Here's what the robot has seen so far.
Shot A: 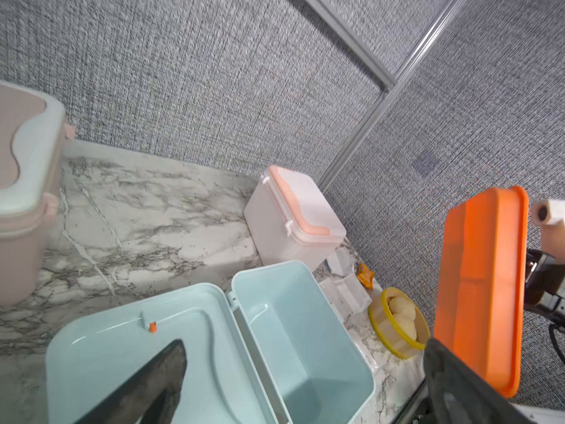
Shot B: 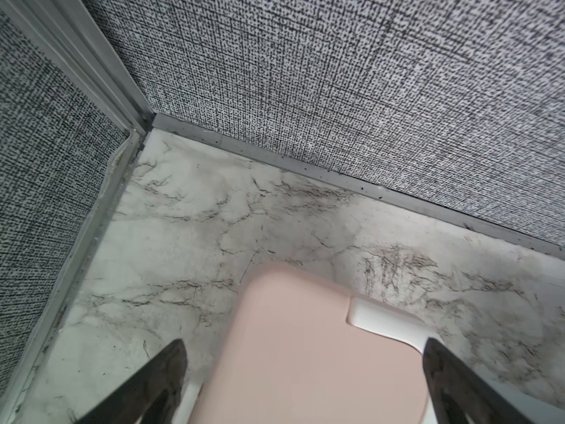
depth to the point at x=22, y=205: 11in
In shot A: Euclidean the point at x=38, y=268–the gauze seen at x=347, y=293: 23in
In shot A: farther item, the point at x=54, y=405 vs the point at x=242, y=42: the point at x=242, y=42
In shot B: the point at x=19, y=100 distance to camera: 10in
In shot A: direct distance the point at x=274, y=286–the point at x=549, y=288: 15in
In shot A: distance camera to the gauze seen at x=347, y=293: 24in
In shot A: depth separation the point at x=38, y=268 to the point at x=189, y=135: 14in
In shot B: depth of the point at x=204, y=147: 13in
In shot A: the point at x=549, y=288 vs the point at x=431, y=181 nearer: the point at x=549, y=288
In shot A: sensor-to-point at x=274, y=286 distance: 17in
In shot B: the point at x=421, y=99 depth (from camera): 9in
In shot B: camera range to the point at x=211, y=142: 13in
